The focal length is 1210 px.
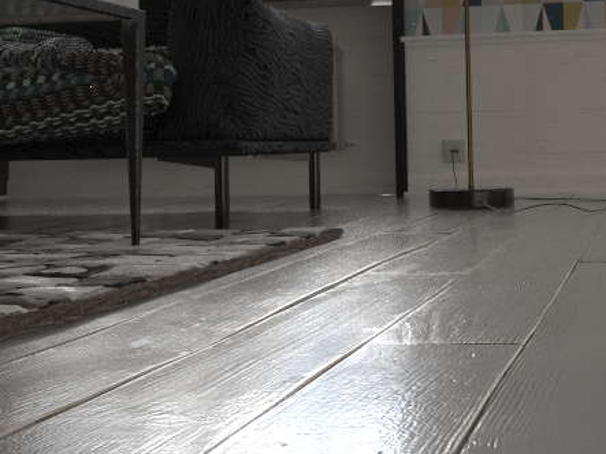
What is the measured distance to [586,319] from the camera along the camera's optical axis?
1.34m

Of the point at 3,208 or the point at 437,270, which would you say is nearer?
the point at 437,270

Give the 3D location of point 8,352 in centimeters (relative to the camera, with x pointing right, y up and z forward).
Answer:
(-29, -12, 125)

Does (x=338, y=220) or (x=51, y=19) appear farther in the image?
(x=338, y=220)

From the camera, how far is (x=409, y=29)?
14.7 feet

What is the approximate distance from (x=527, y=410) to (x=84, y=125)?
2.19m

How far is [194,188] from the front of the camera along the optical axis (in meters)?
5.04

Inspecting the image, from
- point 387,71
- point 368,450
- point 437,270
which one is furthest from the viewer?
point 387,71

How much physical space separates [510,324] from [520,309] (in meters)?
0.11

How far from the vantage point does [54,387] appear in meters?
1.05

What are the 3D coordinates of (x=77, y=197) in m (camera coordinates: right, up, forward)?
(-0.94, 0.13, 5.18)

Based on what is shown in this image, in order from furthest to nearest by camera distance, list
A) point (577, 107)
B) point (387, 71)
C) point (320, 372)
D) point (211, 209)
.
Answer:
point (387, 71) → point (577, 107) → point (211, 209) → point (320, 372)

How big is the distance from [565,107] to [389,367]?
3388mm

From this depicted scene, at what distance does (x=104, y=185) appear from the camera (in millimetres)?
5155

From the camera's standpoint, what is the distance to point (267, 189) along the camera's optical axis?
16.2ft

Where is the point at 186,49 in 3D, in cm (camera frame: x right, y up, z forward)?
(-28, 43, 297)

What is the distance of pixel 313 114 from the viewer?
3436mm

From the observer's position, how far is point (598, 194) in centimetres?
421

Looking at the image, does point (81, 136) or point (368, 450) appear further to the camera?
point (81, 136)

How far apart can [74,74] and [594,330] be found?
6.50 feet

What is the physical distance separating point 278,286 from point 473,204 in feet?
6.21

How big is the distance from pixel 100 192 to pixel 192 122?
2272 mm

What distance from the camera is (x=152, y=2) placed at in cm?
352
